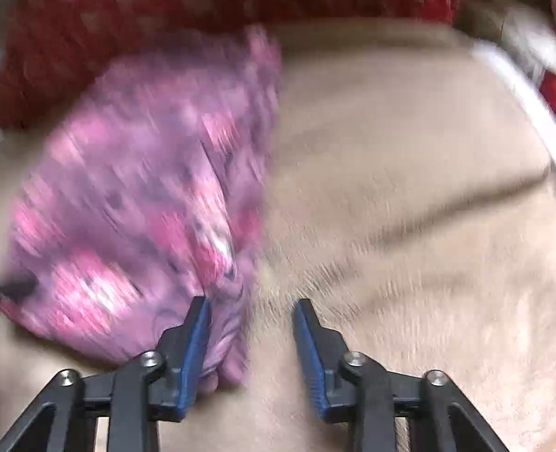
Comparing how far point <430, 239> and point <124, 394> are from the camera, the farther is point <430, 239>.
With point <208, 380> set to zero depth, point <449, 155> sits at 1.6 inches.
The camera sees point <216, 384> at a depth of 4.8 inches.
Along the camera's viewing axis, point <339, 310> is 5.3 inches out.
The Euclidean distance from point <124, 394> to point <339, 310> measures 4.1 inches.
